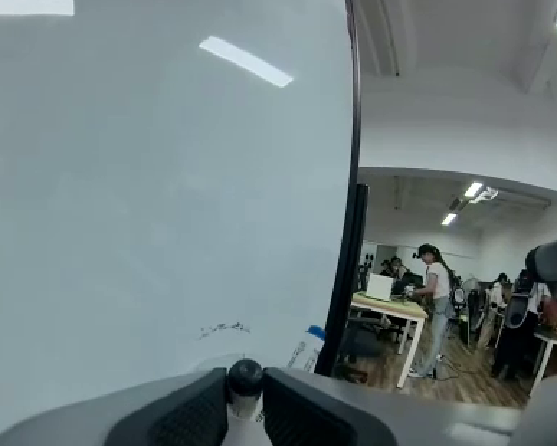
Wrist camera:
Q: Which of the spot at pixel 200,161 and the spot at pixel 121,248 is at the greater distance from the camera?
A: spot at pixel 200,161
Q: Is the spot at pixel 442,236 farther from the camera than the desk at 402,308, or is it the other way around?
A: spot at pixel 442,236
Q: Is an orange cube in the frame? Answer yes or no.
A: No
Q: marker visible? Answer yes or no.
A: Yes
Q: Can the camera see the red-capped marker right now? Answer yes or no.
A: No
